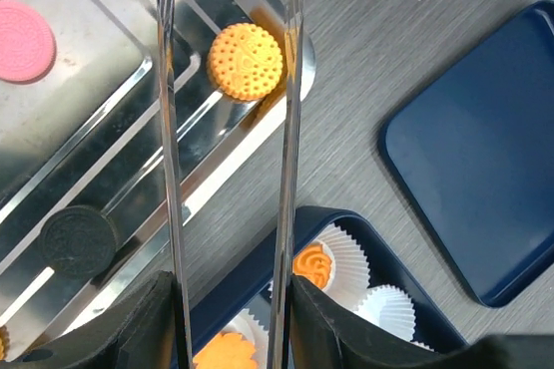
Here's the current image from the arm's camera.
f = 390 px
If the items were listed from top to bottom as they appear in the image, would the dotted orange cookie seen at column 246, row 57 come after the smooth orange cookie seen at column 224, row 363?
no

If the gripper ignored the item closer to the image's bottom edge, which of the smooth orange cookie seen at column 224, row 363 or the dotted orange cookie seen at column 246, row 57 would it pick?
the dotted orange cookie

